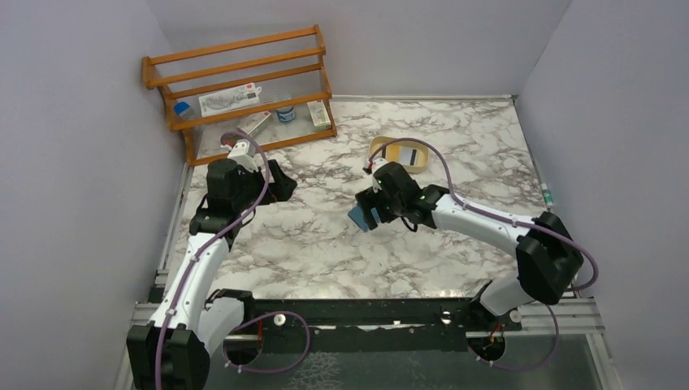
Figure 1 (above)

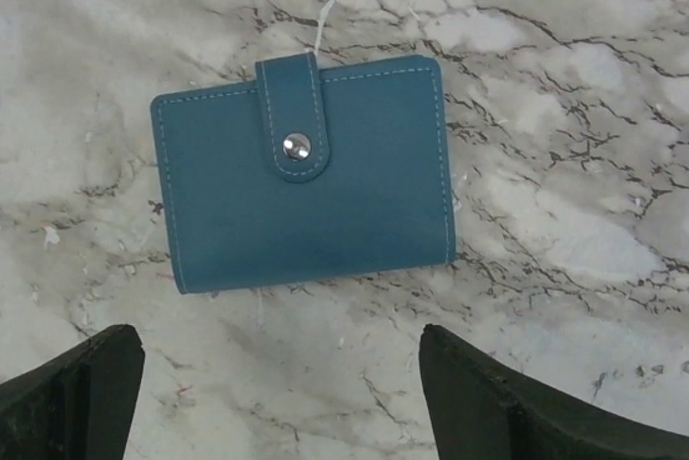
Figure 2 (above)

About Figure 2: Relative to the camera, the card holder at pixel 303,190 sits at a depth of 194 mm.
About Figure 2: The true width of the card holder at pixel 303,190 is 103 mm.
